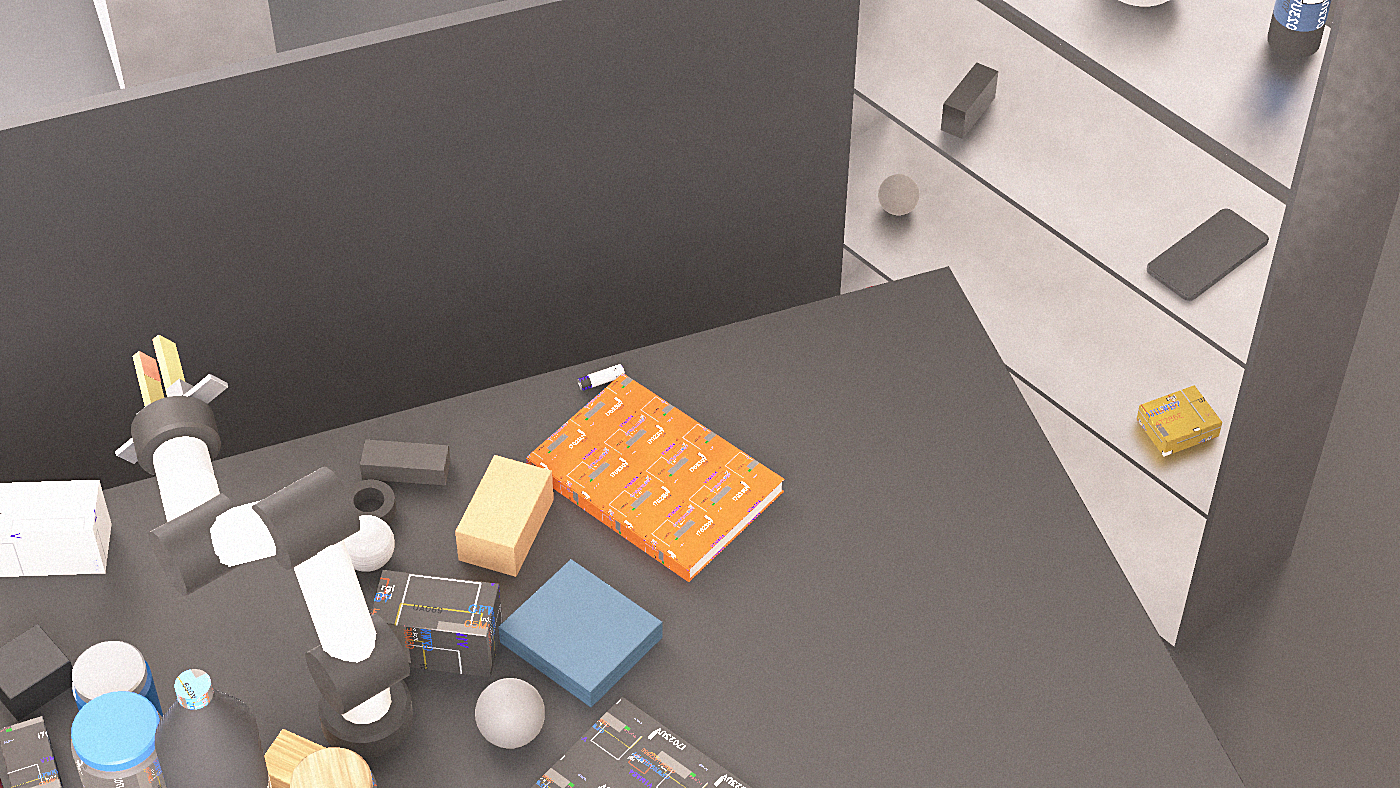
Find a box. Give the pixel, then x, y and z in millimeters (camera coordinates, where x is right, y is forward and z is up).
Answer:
(580, 632), at (-117, 2538, -234)

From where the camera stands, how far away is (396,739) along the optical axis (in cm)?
247.3

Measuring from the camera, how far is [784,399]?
276.9 centimetres

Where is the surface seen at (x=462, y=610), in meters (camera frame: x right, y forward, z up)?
(-0.230, 2.502, -0.209)

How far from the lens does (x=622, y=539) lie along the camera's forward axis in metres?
2.648

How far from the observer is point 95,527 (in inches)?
101.38

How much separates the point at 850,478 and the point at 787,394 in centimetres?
13.1

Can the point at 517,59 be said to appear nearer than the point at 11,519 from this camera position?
No

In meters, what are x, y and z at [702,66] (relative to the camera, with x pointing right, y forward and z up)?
(0.003, 2.978, 0.377)

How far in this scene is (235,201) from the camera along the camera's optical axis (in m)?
2.882

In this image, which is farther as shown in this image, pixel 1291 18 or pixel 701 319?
pixel 701 319

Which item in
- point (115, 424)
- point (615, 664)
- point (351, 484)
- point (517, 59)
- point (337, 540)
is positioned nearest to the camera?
point (337, 540)

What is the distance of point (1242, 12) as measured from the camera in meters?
2.978

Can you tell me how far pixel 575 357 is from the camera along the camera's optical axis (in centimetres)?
328.2

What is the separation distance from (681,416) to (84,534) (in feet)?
2.045

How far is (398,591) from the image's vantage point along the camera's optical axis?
251.6 centimetres

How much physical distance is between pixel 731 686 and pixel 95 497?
2.176ft

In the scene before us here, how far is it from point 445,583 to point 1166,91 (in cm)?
100.2
